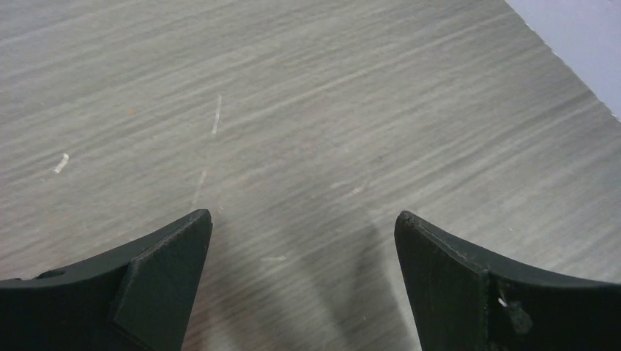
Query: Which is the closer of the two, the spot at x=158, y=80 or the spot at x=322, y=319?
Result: The spot at x=322, y=319.
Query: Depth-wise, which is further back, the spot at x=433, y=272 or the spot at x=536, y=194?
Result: The spot at x=536, y=194.
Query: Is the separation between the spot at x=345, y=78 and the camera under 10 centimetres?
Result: No.
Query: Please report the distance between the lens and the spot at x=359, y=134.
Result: 19.5 centimetres.
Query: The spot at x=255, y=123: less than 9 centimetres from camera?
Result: No.
